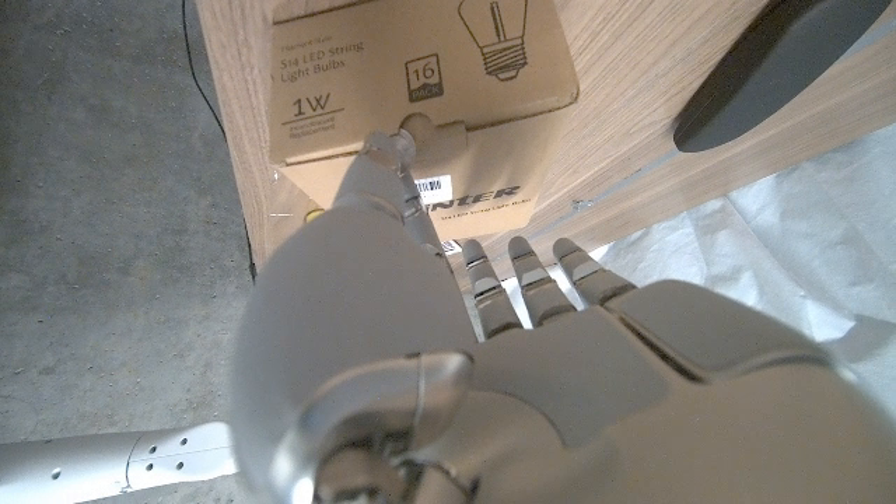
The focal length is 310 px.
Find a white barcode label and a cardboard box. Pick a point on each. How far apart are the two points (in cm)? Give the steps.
White barcode label: pixel (434, 186), depth ≈ 18.6 cm
Cardboard box: pixel (452, 69), depth ≈ 14.9 cm
Offset in the image plane ≈ 4.4 cm
Depth offset = 18.6 − 14.9 = 3.7 cm
Distance = √(offset in the image plane² + depth offset²) = √(4.4² + 3.7²) = 5.7 cm
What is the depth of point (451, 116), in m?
0.143
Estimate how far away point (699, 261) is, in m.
0.594
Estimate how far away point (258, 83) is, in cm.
20.6
